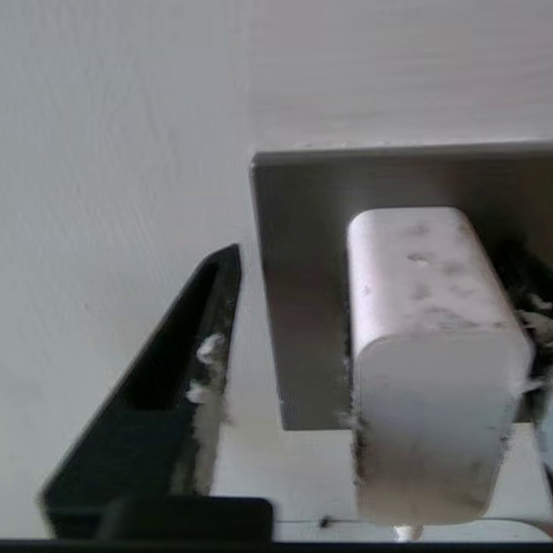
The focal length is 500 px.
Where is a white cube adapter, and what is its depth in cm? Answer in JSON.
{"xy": [443, 352], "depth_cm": 7.9}
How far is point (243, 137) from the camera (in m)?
0.117
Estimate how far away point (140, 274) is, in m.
0.140
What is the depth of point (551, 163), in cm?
10.9
